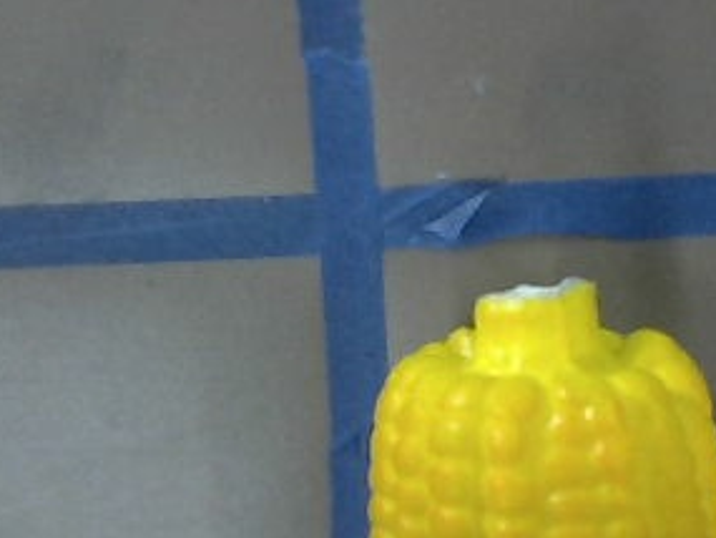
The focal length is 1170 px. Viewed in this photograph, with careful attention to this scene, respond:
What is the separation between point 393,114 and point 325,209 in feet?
0.06

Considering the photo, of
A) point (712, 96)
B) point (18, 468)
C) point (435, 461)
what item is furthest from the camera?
point (18, 468)

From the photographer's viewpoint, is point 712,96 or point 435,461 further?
point 712,96

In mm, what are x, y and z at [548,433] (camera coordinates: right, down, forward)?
(24, 21, 147)

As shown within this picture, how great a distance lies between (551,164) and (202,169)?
0.06 m

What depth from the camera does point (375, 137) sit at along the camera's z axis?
0.18 meters

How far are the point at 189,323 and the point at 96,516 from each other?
0.120ft

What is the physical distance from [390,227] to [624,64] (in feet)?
0.15

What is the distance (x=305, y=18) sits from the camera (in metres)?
0.18

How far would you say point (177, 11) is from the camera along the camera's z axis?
0.19 metres

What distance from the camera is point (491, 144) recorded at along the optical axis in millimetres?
183

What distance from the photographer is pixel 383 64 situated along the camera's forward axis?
0.18 meters

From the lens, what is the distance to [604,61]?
179 millimetres

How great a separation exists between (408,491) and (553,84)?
68 millimetres

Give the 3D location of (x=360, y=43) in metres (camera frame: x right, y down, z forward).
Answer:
(0.001, -0.035, 0.184)

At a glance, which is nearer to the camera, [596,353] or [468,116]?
[596,353]

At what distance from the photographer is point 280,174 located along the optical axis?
0.618ft

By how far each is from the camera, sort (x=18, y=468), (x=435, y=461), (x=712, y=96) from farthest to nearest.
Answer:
1. (x=18, y=468)
2. (x=712, y=96)
3. (x=435, y=461)

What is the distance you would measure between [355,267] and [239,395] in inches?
1.12

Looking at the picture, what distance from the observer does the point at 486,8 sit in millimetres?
181

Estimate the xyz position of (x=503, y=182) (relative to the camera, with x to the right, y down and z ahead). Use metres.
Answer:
(0.023, -0.014, 0.183)

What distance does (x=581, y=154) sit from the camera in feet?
0.59
